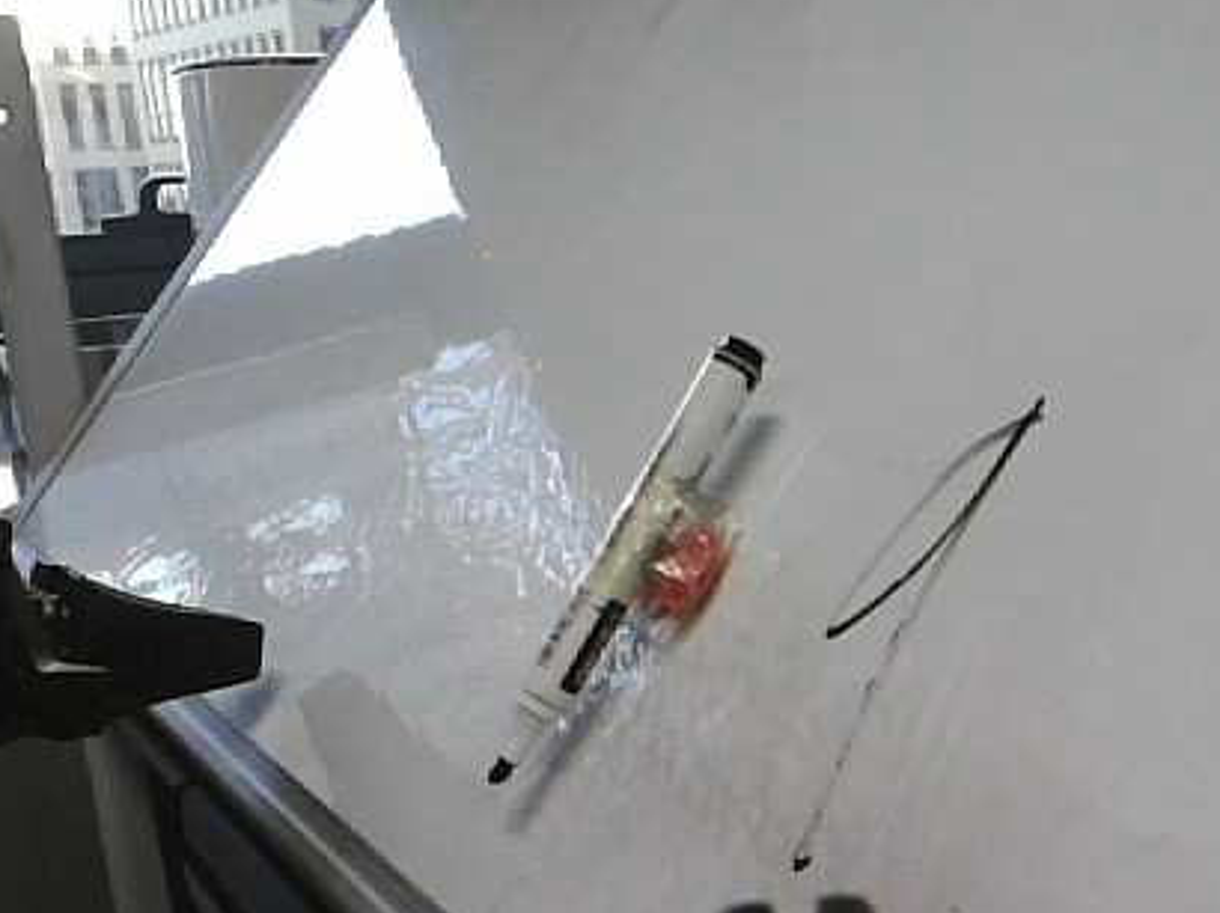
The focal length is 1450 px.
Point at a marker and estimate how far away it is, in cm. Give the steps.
Pixel: (715, 397)
Opposite edges: (498, 783), (746, 343)
Span in the image = √((746 − 498)² + (783 − 343)²) = 505 px
True span ≈ 14.7 cm
Distance from the camera = focal length × true span / span in the image = 1450 × 14.7 / 505 = 42.2 cm
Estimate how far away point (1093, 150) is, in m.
0.376
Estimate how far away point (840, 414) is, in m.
0.399
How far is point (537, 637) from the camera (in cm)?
45.3
